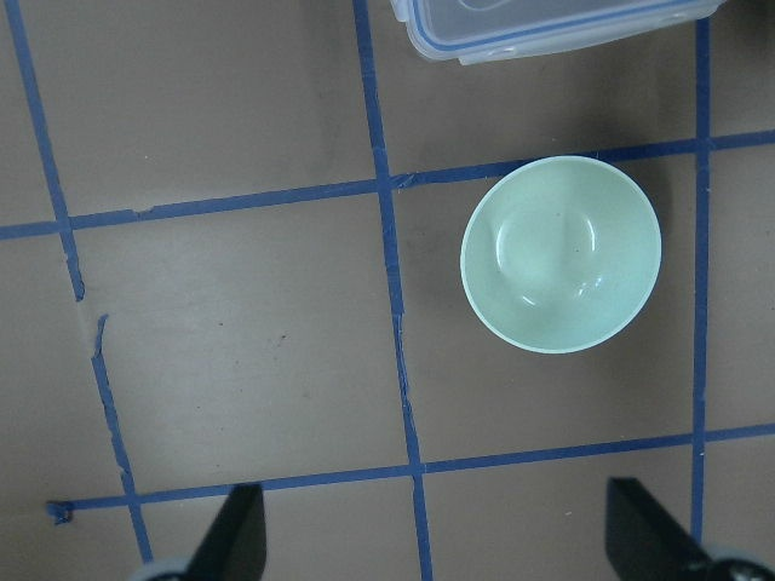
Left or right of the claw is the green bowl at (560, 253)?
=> Right
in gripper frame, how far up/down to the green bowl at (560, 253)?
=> Up: 0.056 meters
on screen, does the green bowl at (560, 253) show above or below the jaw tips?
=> Above
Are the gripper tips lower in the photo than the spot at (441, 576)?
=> No
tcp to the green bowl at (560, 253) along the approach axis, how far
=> 0.281 meters
